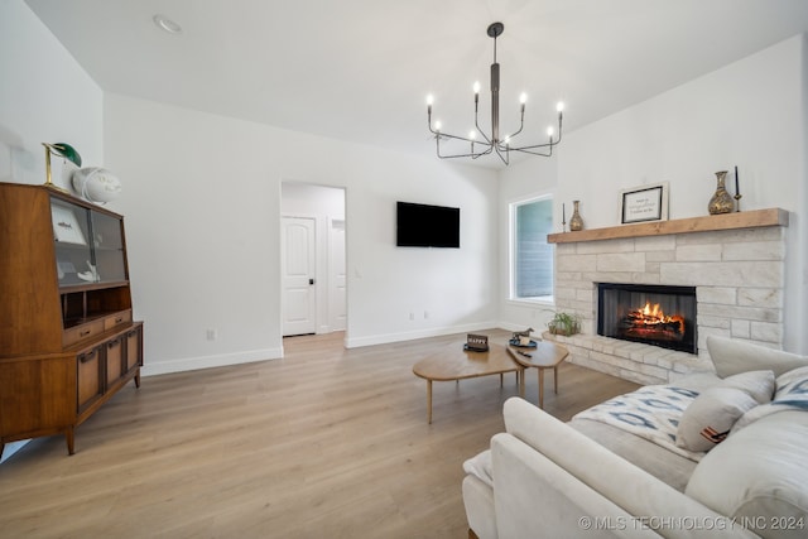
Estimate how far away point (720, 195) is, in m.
2.611
